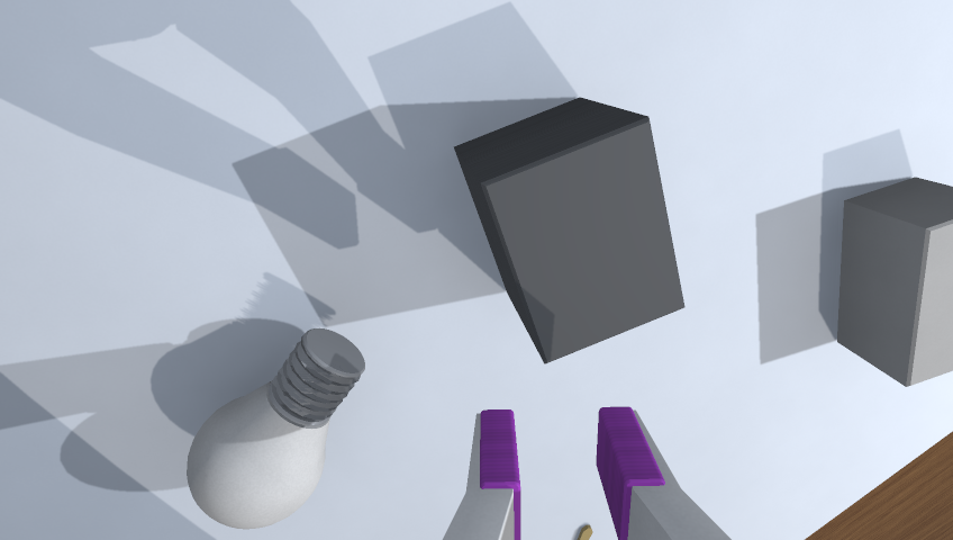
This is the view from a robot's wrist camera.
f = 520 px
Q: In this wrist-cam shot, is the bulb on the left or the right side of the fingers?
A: Left
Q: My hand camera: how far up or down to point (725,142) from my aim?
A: Up 7.2 cm
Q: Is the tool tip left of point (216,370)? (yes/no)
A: No
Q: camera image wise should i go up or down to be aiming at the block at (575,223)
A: Up
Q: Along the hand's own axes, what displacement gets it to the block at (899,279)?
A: Right 15.1 cm, then up 1.8 cm, then forward 8.0 cm
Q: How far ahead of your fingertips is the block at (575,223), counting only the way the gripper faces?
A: 2.4 cm
